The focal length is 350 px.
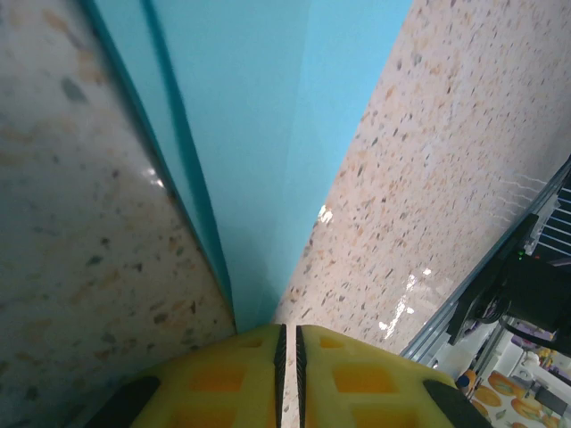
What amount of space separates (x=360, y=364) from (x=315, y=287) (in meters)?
0.034

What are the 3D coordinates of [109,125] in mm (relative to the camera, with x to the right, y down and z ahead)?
(-22, -11, 43)

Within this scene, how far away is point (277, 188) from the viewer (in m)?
0.069

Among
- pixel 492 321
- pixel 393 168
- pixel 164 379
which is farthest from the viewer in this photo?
pixel 492 321

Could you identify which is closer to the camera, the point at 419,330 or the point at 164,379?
the point at 164,379

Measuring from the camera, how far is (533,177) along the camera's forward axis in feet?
1.056

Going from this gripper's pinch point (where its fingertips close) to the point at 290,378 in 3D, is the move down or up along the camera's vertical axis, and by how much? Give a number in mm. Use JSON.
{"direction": "down", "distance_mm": 21}

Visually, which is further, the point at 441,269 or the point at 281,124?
the point at 441,269

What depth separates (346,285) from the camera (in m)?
0.117

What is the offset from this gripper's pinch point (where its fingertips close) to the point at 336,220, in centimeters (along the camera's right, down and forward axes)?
(1.3, -3.2, 0.1)

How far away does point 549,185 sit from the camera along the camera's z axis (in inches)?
17.33

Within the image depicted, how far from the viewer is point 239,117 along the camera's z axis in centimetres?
5.6

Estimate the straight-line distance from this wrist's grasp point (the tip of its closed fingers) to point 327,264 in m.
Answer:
0.024

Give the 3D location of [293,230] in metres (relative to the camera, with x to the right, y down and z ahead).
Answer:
(0.002, 0.004, 0.079)

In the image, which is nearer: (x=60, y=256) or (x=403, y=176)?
(x=60, y=256)

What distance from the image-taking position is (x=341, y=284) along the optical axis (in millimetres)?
114

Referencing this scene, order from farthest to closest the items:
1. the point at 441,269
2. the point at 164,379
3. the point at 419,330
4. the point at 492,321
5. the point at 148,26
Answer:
the point at 492,321
the point at 419,330
the point at 441,269
the point at 164,379
the point at 148,26

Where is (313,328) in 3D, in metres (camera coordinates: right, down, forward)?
(0.007, 0.028, 0.084)

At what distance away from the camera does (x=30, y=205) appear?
0.041m

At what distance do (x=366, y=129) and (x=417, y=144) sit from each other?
0.034 metres

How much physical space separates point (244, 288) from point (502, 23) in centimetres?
12.4

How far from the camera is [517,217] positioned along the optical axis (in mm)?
354

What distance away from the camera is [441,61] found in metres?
0.098

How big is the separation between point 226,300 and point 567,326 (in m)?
0.369

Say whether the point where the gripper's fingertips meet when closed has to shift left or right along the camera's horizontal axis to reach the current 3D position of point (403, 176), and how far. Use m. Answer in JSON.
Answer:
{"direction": "right", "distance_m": 0.037}

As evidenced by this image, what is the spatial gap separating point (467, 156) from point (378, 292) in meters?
0.072

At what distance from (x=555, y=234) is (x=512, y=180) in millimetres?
465
